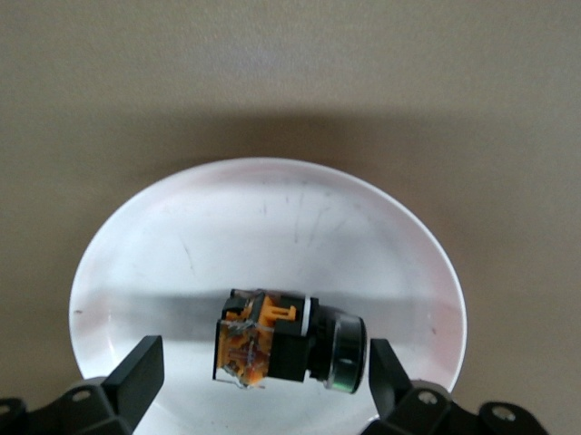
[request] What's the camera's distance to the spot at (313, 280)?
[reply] Roughly 17.1 cm
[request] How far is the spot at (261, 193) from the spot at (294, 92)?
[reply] Roughly 4.4 cm
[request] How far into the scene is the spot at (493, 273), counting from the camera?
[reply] Roughly 17.1 cm
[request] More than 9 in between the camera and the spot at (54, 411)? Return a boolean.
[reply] False
